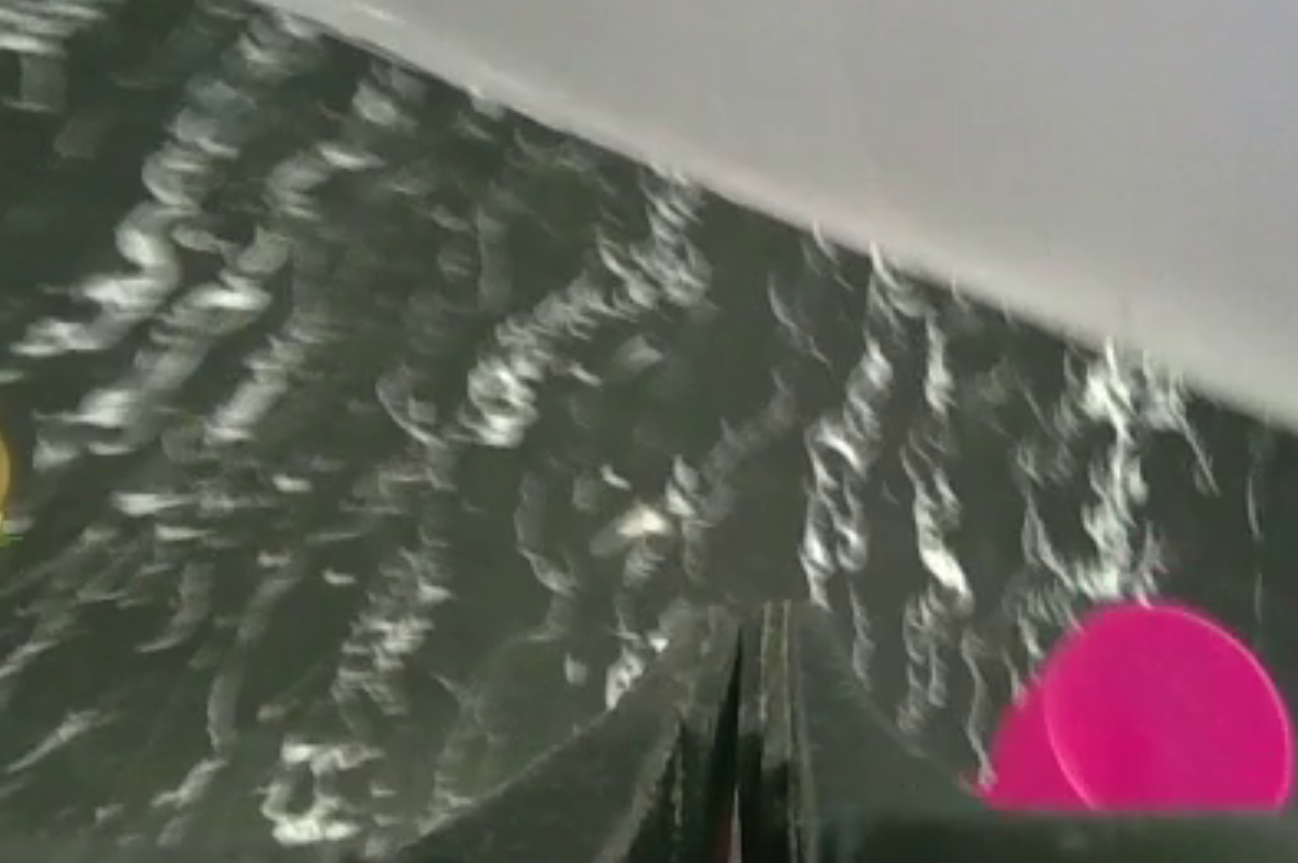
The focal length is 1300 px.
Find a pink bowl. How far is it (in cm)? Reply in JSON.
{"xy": [1154, 713], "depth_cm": 43.3}
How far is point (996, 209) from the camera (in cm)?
69.9
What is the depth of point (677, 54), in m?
0.673
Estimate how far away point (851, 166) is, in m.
0.699
